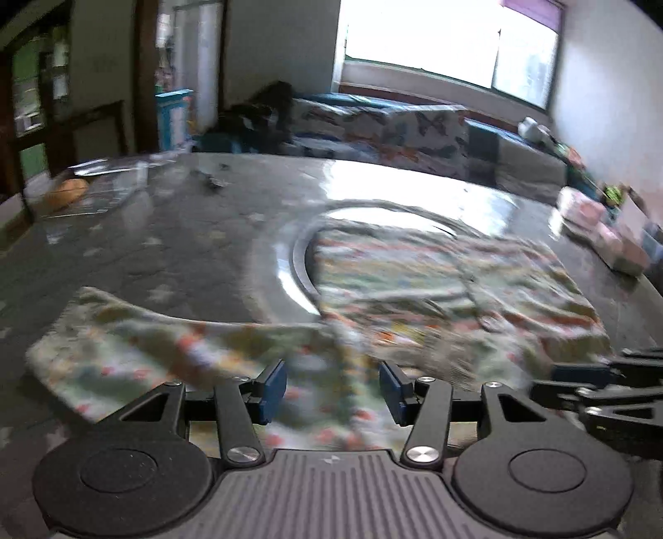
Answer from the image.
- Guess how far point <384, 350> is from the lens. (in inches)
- about 8.6 inches
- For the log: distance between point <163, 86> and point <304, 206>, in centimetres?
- about 417.8 centimetres
